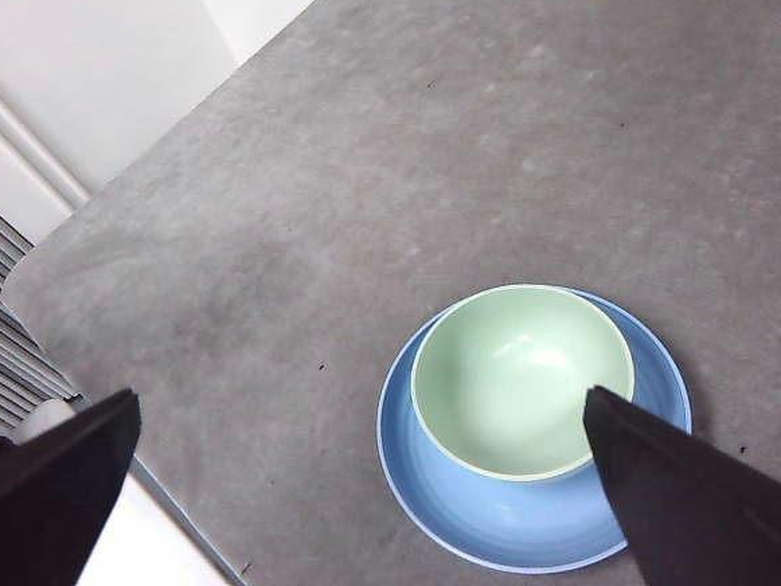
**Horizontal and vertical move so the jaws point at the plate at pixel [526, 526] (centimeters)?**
Right: 10.1 cm / down: 21.5 cm

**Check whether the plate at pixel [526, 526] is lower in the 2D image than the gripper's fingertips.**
Yes

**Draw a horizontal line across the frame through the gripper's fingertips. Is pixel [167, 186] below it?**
No

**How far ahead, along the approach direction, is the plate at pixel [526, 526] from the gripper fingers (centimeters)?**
About 18.6 cm

